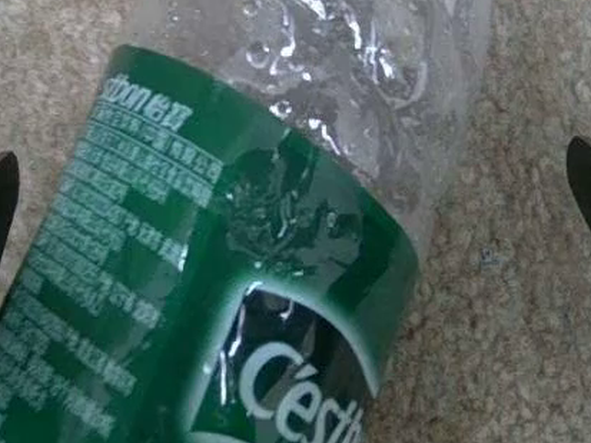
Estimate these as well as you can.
How far is the spot at pixel [432, 353] from me, looking through this camera? Answer in centimetres. No need to be exact. Answer: About 15 centimeters.
Which of the spot at pixel [507, 403] and the spot at pixel [239, 209] is at the greater distance from the camera? Answer: The spot at pixel [507, 403].
Pick the farther one: the spot at pixel [155, 29] or the spot at pixel [555, 25]. Answer: The spot at pixel [555, 25].
Give the 3D distance separating the spot at pixel [332, 282] and the spot at pixel [507, 403]. Answer in centimetres. No need to be exact. Answer: About 8 centimeters.
dist the spot at pixel [155, 29] to the spot at pixel [432, 353]? Answer in centimetres. No need to be exact. Answer: About 8 centimeters.
